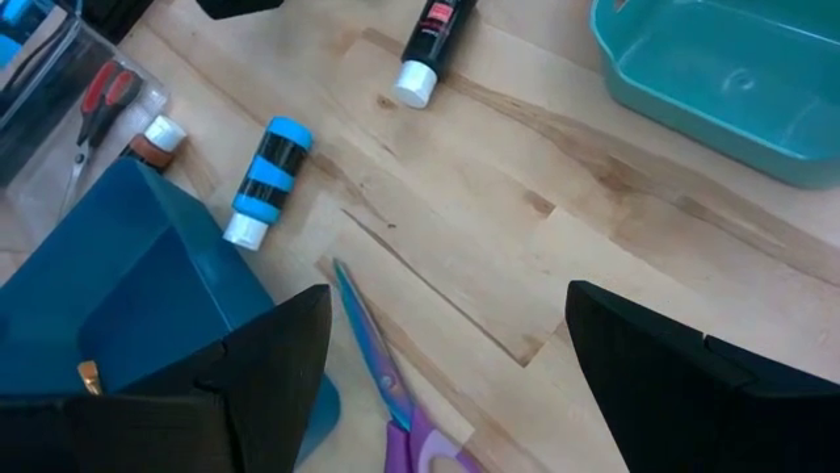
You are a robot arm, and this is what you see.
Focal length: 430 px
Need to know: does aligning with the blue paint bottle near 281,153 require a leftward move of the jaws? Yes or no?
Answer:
yes
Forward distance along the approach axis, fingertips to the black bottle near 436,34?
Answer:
approx. 0.228 m
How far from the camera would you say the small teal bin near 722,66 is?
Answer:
approx. 0.246 m
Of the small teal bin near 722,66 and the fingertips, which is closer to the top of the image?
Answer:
the small teal bin near 722,66
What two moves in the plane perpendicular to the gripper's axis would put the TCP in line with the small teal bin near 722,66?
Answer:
0.167 m right, 0.060 m up
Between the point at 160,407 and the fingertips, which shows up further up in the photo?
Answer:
the fingertips
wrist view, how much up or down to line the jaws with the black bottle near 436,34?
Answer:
0.080 m up
